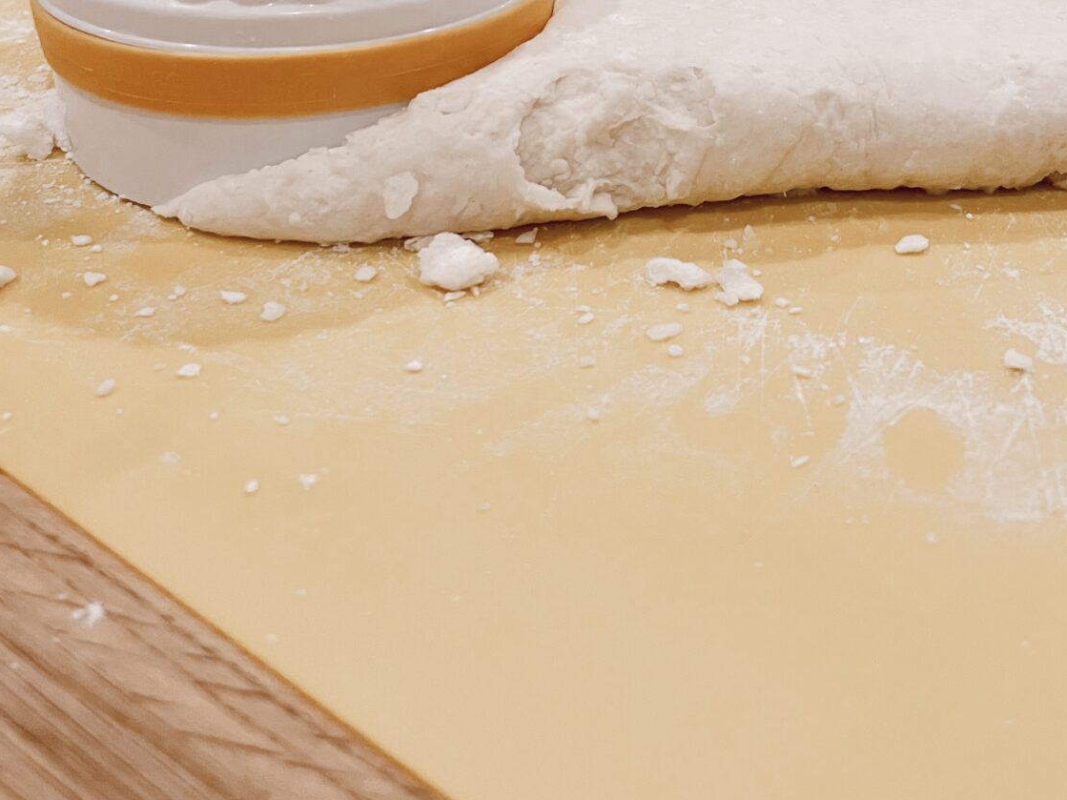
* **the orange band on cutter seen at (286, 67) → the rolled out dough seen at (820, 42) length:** 8 cm
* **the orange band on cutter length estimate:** 7 cm
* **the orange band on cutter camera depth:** 31 cm
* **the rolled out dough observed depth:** 33 cm
